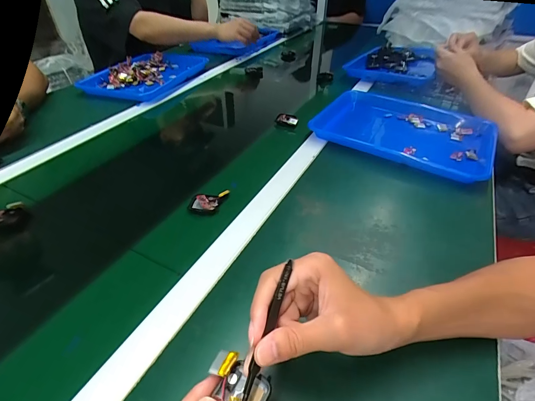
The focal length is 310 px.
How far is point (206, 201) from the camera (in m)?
0.471
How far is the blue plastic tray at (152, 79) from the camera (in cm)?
93.0
